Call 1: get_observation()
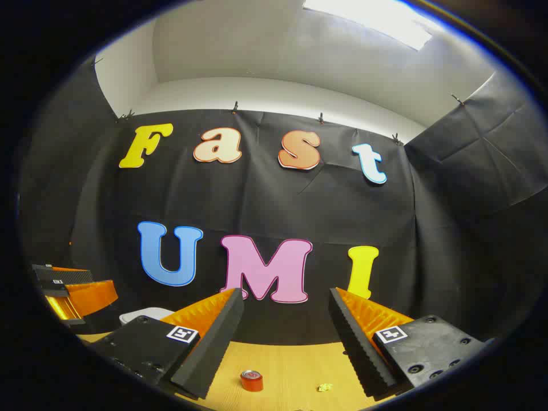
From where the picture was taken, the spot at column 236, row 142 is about 0.826 metres away.
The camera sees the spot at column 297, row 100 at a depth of 1.758 metres.
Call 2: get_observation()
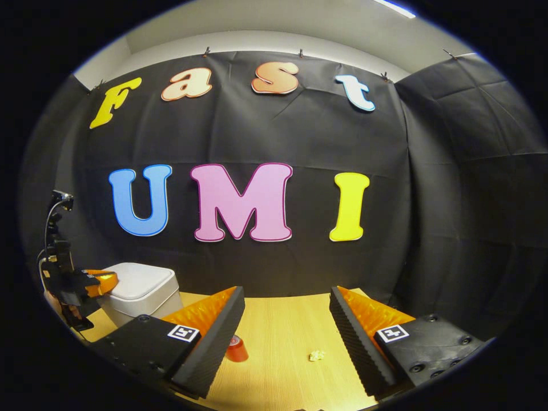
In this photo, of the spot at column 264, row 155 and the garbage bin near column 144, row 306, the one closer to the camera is the garbage bin near column 144, row 306.
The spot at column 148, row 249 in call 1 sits 0.636 metres from the camera.
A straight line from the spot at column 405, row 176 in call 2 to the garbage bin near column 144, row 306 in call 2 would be 1.078 metres long.
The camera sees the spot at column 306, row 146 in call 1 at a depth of 0.855 metres.
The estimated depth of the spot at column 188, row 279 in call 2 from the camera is 0.655 metres.
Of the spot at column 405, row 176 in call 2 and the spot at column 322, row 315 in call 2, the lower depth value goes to the spot at column 322, row 315 in call 2.
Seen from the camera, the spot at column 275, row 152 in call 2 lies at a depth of 0.618 metres.
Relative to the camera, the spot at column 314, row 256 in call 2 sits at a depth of 0.689 metres.
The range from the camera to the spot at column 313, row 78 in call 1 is 1.819 metres.
